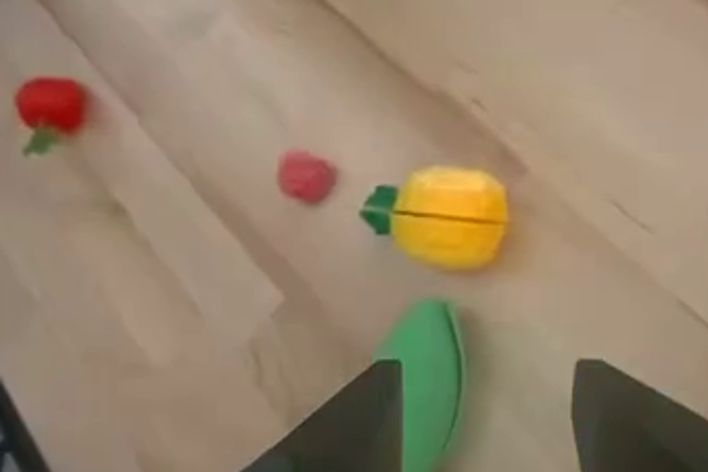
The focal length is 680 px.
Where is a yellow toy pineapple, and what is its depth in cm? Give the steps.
Pixel: (441, 218)
Opposite edges: (435, 168), (435, 264)
Size in pixels = 264 - 168 = 96 px
Actual size ≈ 4.4 cm
Depth = focal length · actual size / size in pixels = 680 · 4.4 / 96 = 31.2 cm
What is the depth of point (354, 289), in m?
0.363
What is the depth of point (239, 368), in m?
0.383
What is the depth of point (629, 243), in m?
0.312
